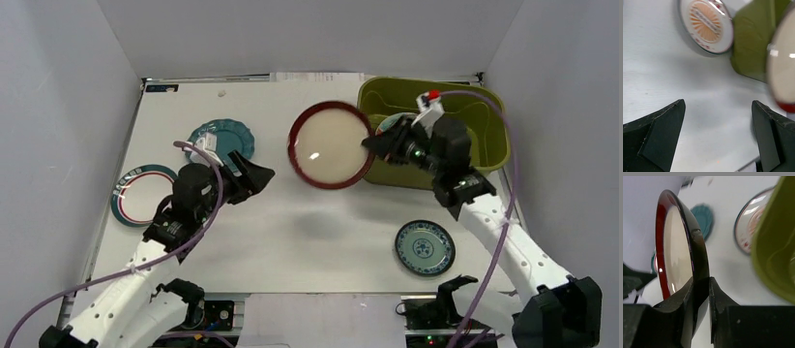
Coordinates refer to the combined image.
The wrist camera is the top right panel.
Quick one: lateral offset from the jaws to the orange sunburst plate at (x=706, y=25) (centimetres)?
Left 4.4 centimetres.
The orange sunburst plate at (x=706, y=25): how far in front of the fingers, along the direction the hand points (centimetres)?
31.3 centimetres.
